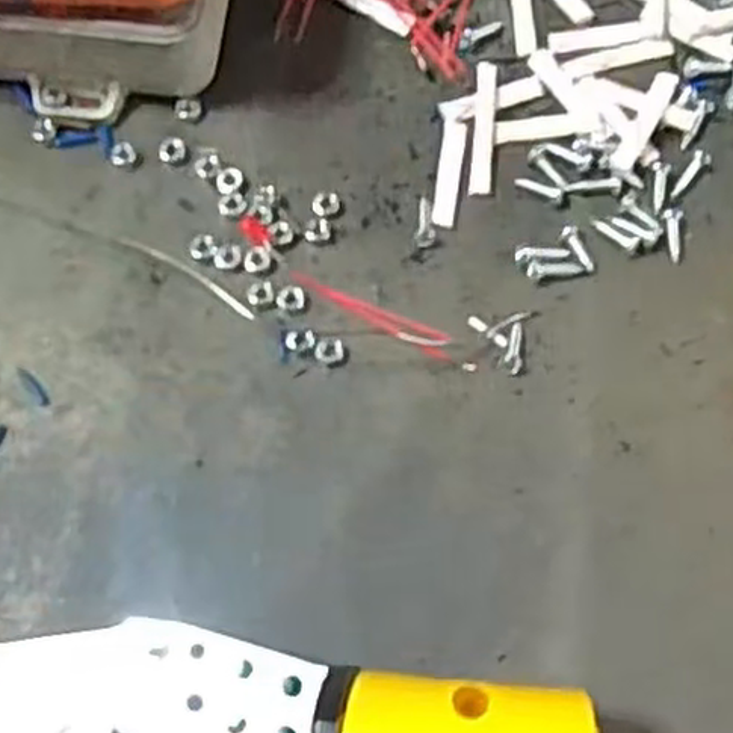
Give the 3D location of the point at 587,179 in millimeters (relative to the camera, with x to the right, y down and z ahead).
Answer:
(60, -50, 283)

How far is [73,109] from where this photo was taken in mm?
290

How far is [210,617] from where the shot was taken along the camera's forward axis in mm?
243

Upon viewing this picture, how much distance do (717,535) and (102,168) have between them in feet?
0.611

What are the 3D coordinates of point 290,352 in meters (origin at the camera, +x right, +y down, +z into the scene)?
(-0.019, -0.003, 0.266)

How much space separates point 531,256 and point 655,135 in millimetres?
51

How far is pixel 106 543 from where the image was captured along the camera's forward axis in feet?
0.821

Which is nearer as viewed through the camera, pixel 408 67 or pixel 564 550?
pixel 564 550

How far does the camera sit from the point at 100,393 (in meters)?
0.263

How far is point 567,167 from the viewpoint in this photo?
285mm

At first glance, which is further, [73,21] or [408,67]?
[408,67]

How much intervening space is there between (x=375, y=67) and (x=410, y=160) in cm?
3.1

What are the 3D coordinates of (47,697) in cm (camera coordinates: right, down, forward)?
(-6.8, 7.0, 21.8)

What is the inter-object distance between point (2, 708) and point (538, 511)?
12.9 cm

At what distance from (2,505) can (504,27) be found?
0.620ft

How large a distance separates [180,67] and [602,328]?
12.9cm

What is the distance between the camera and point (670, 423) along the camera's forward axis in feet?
0.853

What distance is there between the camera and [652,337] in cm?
26.9

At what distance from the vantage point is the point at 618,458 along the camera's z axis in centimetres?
25.7

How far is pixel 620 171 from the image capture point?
0.281 metres

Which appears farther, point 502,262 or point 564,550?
point 502,262
